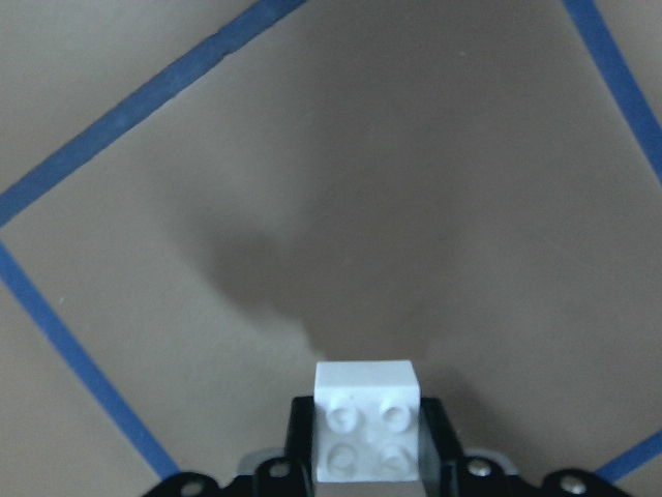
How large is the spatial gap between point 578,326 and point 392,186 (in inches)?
3.50

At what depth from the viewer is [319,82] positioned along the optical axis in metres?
0.167

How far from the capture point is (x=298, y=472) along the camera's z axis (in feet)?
0.378

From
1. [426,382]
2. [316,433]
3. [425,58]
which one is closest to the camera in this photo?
[316,433]

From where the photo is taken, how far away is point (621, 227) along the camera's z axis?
175 millimetres

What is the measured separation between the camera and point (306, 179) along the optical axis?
0.175 meters

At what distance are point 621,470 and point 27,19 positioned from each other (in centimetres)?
28.1

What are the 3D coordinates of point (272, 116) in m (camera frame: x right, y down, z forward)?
(-0.022, -0.047, 0.169)

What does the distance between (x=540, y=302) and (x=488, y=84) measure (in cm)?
8.2

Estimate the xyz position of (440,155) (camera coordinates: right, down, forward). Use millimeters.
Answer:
(38, -34, 171)

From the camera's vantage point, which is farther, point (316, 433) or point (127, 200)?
point (127, 200)

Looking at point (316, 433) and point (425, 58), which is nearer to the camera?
point (316, 433)

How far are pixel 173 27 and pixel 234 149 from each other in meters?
0.046

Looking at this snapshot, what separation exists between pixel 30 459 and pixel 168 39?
0.176 m

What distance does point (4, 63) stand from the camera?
0.556 ft

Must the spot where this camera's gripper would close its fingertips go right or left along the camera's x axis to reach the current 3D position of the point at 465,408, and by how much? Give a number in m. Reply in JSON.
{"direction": "right", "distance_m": 0.040}

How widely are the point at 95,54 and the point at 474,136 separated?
13.7 centimetres

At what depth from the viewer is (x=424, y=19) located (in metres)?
0.164

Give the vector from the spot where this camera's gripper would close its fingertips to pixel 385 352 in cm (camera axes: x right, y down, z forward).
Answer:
(0.7, -1.8, 2.4)

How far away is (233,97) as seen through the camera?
168 millimetres

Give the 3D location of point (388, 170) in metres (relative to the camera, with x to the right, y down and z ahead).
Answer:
(0.020, -0.029, 0.172)

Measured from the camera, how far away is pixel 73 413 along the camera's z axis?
0.196 m

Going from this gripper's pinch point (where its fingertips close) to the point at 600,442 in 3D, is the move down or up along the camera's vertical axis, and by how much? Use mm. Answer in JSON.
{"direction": "down", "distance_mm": 19}

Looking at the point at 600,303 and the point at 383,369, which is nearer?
the point at 383,369

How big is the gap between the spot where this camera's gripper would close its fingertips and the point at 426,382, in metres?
0.036

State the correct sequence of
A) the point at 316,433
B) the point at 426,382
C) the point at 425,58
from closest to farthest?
the point at 316,433, the point at 425,58, the point at 426,382

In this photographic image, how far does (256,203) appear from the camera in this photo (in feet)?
0.586
